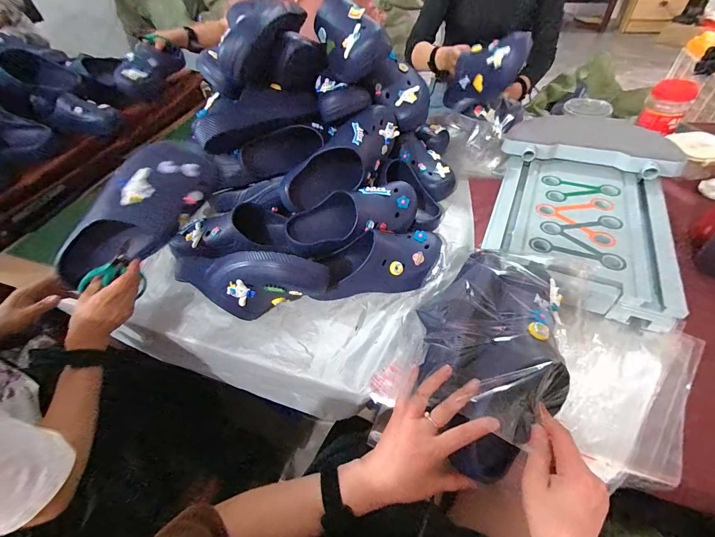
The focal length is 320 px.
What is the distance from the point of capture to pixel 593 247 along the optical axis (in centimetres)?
56.7

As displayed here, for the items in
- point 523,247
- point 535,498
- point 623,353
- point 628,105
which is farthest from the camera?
point 628,105

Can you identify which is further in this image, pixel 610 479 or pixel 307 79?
pixel 307 79

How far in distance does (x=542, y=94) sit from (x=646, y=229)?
0.69 m

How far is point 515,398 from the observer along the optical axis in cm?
36.8

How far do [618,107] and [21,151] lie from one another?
1864mm

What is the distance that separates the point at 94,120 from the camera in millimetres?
863

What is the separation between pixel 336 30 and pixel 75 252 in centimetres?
63.0

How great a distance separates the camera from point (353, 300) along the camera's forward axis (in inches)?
24.18

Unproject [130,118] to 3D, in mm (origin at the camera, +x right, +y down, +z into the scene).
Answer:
(-693, -457, 987)

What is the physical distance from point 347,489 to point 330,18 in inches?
32.25

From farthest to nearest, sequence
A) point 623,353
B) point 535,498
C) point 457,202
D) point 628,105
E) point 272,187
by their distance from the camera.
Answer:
point 628,105, point 457,202, point 272,187, point 623,353, point 535,498

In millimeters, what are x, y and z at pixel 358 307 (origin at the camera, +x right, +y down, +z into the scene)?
(3, 73, 604)

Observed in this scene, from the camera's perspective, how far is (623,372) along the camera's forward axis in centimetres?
47.3

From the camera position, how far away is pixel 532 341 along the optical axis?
1.270ft

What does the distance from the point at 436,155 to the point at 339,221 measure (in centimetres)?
34.6

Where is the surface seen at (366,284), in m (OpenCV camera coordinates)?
(0.017, 0.030, 0.598)

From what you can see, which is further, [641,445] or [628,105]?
[628,105]

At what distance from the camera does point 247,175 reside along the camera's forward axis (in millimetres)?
764

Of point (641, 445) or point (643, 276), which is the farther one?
point (643, 276)

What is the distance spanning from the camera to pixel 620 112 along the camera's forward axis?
47.33 inches

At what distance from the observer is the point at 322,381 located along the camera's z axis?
20.74 inches

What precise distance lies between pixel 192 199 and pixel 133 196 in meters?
0.08
